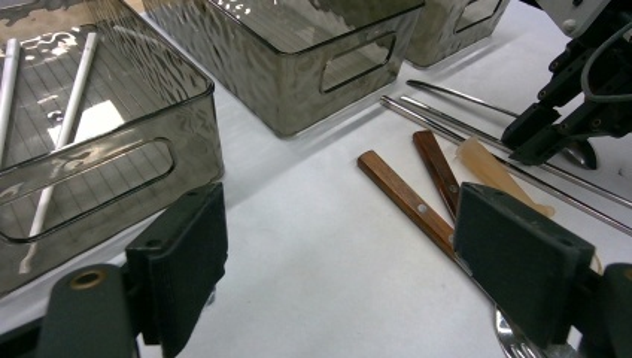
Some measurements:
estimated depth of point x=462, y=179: 254 millimetres.
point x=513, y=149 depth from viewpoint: 274 millimetres.
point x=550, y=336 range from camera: 68 millimetres.
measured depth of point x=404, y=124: 288 millimetres.
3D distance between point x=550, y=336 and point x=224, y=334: 152 millimetres.
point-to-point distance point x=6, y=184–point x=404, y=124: 264 millimetres.
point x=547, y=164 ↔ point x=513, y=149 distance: 30 millimetres.
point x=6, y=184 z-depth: 133 millimetres.
